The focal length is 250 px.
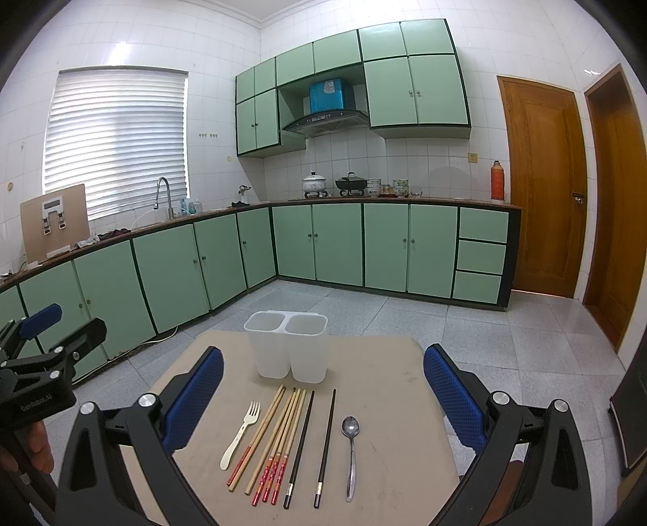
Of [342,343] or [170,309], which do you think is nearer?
[342,343]

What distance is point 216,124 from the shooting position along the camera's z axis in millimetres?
2131

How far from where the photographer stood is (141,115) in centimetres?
139.4

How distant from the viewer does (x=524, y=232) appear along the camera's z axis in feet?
5.510

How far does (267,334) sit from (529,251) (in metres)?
2.387

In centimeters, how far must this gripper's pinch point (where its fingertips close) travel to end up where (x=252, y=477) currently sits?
29.3

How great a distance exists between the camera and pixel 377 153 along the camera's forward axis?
218.1 cm

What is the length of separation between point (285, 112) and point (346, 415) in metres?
2.624

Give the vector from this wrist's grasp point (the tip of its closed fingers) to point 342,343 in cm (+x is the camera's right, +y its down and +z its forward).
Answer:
(4.4, 12.7, 45.3)

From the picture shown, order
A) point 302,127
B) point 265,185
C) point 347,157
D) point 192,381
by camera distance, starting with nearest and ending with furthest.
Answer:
1. point 192,381
2. point 302,127
3. point 347,157
4. point 265,185

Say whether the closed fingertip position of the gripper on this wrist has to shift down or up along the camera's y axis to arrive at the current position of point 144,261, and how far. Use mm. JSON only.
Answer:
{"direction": "up", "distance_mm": 125}

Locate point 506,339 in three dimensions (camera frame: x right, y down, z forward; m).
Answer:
(1.168, 0.411, 1.228)

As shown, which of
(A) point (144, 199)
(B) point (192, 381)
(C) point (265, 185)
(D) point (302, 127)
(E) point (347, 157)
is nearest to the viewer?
(B) point (192, 381)

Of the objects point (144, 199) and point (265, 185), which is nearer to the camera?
point (144, 199)

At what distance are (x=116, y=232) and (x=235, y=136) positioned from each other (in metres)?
1.800

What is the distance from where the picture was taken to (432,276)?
175.4 cm

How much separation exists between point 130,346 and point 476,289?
2494 mm

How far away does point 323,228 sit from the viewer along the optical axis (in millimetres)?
2116

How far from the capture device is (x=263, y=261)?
234.7 cm

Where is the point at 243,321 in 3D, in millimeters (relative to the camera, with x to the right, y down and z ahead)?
(-591, 342, 1734)

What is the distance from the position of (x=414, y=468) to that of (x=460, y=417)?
0.958 feet

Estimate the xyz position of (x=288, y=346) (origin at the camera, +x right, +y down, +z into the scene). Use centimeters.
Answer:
(-6.4, 12.9, 43.3)

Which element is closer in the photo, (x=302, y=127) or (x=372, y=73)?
(x=372, y=73)

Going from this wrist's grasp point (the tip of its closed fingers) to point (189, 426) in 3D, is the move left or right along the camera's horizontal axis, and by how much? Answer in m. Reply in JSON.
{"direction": "left", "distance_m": 0.053}

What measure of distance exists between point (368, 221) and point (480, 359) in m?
1.278

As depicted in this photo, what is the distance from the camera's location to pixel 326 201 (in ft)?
6.608

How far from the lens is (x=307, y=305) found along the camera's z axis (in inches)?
77.14
